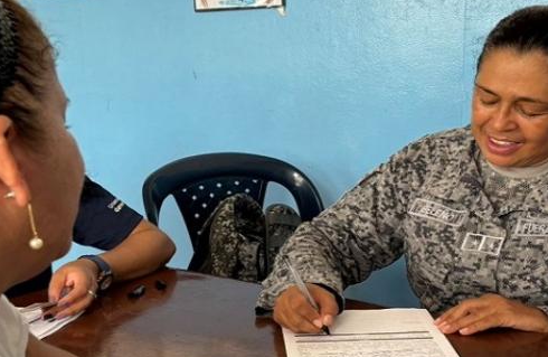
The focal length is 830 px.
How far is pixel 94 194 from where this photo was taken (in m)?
2.04

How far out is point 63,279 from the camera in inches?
65.5

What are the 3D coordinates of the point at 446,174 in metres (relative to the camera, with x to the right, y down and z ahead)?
(0.38, -0.01, 1.81)

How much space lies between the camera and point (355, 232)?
187cm

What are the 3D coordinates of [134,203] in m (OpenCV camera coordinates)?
(-0.58, 0.10, 3.46)

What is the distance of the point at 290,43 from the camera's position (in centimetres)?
283

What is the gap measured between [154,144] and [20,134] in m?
2.56

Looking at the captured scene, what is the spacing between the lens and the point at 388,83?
264 centimetres

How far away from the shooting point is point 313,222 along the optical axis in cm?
187

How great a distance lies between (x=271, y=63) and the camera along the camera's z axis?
9.50 ft

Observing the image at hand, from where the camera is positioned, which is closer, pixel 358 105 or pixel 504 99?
pixel 504 99

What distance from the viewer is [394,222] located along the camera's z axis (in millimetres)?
1883

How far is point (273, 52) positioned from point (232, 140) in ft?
1.24

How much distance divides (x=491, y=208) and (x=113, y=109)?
6.60 feet

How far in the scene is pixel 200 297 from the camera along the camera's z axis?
1.70m

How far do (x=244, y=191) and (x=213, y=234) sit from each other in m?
0.42

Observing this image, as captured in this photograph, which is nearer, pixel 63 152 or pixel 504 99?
pixel 63 152

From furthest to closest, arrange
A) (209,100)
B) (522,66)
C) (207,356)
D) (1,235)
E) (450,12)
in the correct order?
(209,100)
(450,12)
(522,66)
(207,356)
(1,235)

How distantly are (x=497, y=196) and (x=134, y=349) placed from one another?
0.82 m

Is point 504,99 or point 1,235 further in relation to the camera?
point 504,99

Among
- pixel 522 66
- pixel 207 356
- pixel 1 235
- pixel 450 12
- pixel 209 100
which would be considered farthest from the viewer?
pixel 209 100

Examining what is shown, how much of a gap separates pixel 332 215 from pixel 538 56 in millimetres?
555

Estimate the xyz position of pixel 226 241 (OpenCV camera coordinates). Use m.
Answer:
(-0.12, 0.16, 2.12)
